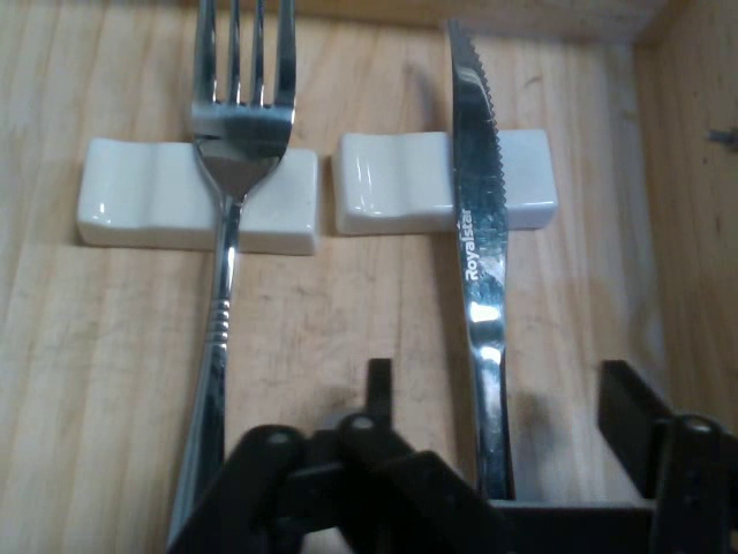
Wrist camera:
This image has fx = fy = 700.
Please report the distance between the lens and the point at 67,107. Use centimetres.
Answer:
It's roughly 24.9 centimetres from the lens.
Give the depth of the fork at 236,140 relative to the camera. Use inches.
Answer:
I'd say 8.6 inches.
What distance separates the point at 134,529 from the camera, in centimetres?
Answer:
Looks like 20.5 centimetres.
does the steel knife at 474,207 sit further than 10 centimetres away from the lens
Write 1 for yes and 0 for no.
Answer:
1
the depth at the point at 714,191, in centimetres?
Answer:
About 22.9 centimetres.
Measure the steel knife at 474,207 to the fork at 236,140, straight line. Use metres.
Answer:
Estimated: 0.081 metres.
